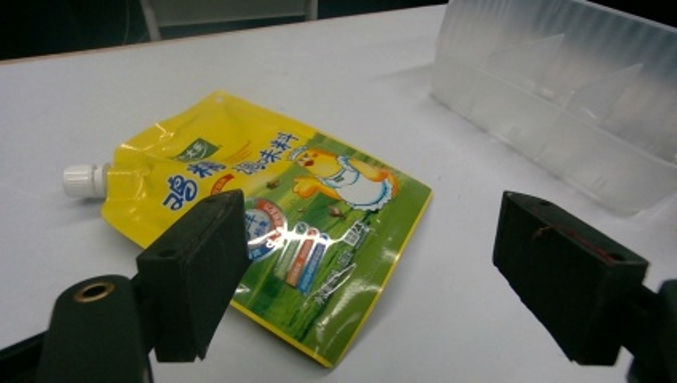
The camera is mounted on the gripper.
The depth gap between point (29, 246) and the farther point (658, 259) is 3.4 cm.
The 3D distance between point (508, 206) and point (332, 241) comes to 11.1 cm.
The estimated depth of point (251, 82) from the camera is 34.9 cm.
Point (332, 241) is at a depth of 18.9 cm.
The distance separating point (251, 82) and point (623, 342) is roughly 34.6 cm.
Seen from the camera, point (508, 206) lies at a depth of 9.2 cm.
